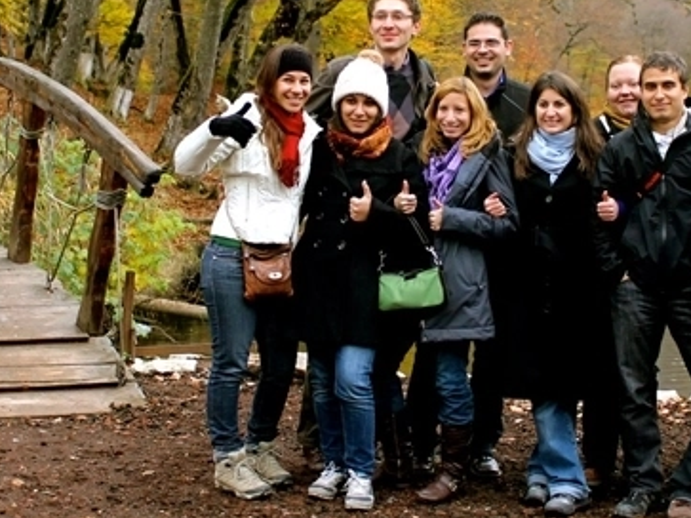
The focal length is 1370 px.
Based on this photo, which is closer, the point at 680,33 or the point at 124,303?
the point at 124,303

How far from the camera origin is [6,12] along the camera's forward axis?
27107 millimetres

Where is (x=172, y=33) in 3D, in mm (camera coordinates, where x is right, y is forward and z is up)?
(-3557, 28368, 4655)

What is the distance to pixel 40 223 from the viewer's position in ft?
34.1

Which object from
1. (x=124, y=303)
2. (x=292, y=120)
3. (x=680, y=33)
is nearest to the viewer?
(x=292, y=120)

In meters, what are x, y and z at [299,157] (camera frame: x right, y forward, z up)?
(-0.16, 4.96, 0.37)

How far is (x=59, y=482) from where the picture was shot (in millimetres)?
5234

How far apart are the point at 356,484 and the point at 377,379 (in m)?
0.44

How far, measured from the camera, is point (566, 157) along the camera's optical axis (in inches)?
196

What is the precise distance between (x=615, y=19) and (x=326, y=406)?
59.1 ft

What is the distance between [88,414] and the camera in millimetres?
6402

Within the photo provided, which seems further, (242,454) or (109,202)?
(109,202)

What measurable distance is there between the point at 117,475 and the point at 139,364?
2.31 metres

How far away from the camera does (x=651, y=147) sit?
4830 mm

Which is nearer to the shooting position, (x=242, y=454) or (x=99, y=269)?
(x=242, y=454)

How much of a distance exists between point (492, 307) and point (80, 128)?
2.78m

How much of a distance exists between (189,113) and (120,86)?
11.1ft

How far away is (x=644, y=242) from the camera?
4.82m

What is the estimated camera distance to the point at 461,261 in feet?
16.5

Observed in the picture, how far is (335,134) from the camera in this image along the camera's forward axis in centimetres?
497

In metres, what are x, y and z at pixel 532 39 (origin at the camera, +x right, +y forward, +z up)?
(3.41, 24.72, 4.02)

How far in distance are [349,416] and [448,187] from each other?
91cm

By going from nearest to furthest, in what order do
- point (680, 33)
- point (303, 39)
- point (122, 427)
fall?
point (122, 427)
point (303, 39)
point (680, 33)
